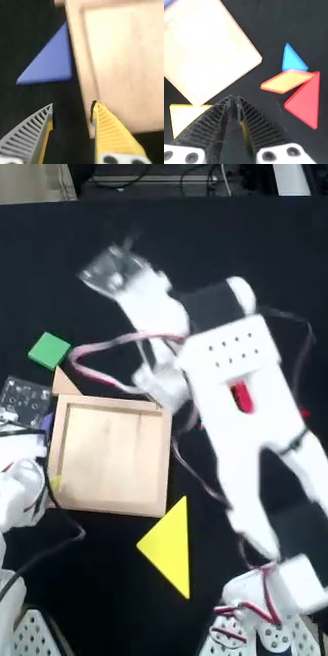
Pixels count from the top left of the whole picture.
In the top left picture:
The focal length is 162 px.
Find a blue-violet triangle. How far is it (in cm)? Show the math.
Location: (50, 62)
Opposite edges: (40, 51), (71, 78)
Size in the image = √((71 − 40)² + (78 − 51)²) = 41 px
Physical size ≈ 3.4 cm
Depth = focal length × physical size ÷ size in the image = 162 × 3.4 ÷ 41 = 13.4 cm
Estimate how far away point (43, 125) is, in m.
0.101
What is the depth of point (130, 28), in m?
0.137
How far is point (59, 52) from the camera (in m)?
0.135
